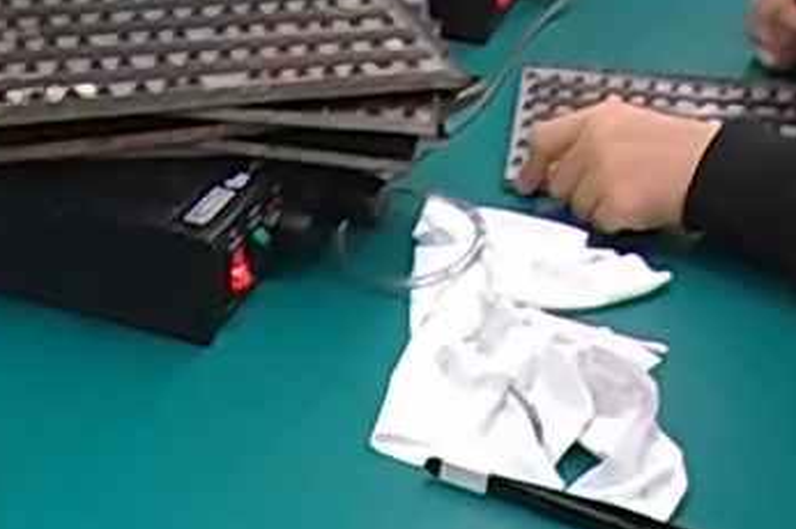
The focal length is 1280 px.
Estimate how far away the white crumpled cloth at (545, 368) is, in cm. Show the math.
Edges: (374, 422), (688, 488)
Real span ≈ 15.1 cm
Apparent span = √((688 - 374)² + (488 - 422)²) = 321 px
Distance from the camera = focal length × real span / apparent span = 1280 × 15.1 / 321 = 60.2 cm
